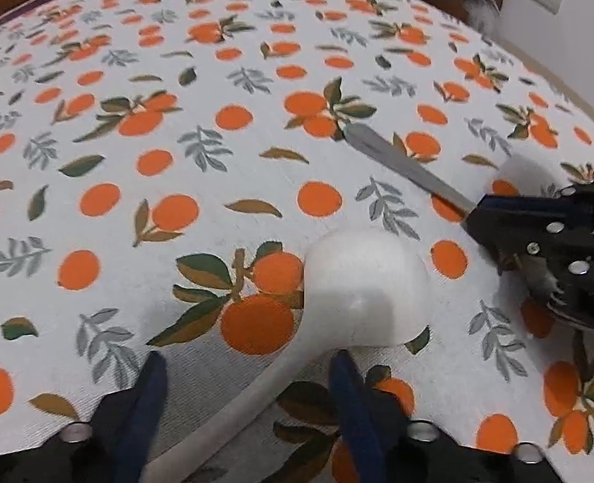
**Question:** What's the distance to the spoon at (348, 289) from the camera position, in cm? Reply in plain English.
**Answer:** The range from the camera to the spoon at (348, 289) is 13.5 centimeters.

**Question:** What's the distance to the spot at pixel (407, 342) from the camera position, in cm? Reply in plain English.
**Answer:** The range from the camera to the spot at pixel (407, 342) is 14.0 centimeters.

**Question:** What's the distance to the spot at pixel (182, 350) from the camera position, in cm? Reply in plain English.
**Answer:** The range from the camera to the spot at pixel (182, 350) is 13.2 centimeters.

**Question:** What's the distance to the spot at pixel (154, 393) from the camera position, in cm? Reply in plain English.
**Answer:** The range from the camera to the spot at pixel (154, 393) is 9.7 centimeters.

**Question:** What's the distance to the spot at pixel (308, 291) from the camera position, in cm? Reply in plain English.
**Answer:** The range from the camera to the spot at pixel (308, 291) is 14.3 centimeters.

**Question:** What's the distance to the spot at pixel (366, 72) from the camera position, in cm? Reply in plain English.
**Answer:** The range from the camera to the spot at pixel (366, 72) is 24.6 centimeters.

